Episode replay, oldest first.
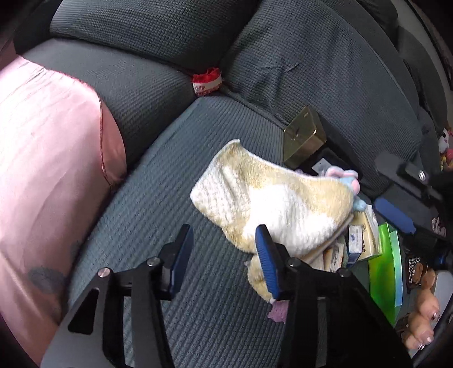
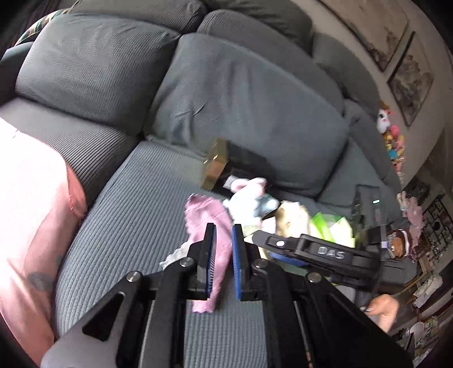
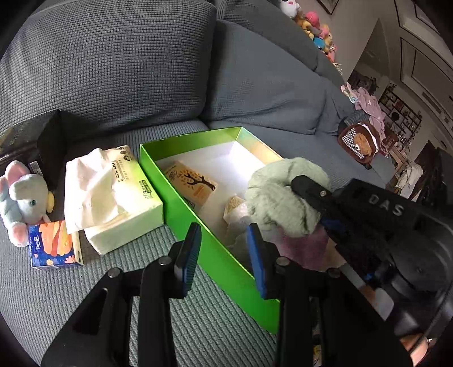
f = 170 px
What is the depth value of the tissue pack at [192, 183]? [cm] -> ~25.4 cm.
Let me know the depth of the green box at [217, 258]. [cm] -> ~15.1 cm.
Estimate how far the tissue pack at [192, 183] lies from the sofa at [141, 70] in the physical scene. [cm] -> ~25.1 cm.
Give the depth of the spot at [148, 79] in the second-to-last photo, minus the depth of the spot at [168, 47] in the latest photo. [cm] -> 11.1 cm.
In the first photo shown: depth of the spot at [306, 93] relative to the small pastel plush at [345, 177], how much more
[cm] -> ~6.9 cm.
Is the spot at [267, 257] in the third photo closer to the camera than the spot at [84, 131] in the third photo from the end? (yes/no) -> Yes.
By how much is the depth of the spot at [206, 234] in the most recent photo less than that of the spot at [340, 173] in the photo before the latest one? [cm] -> 51.8 cm.
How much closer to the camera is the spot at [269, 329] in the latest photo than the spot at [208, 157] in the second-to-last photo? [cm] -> 32.3 cm.
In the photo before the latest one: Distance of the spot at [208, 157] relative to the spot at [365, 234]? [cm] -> ~40.6 cm.
